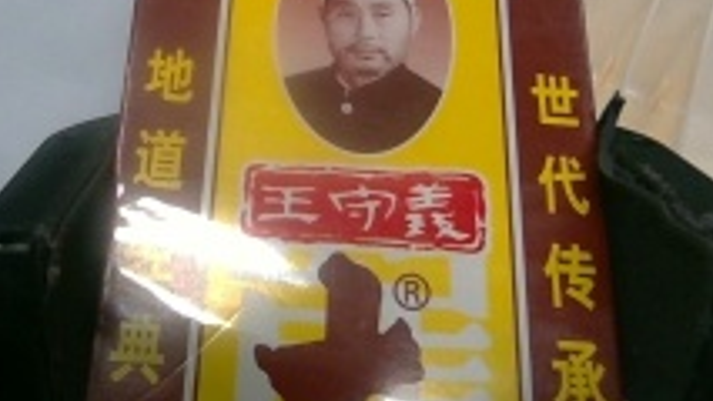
the point at column 28, row 65 z distance from camera: 11.8 in.
the yellow-and-red box seen at column 349, row 238 observed depth: 2.9 in.
the point at column 359, row 21 distance from viewpoint: 3.2 in.
estimated depth of the point at column 359, row 135: 3.0 in.
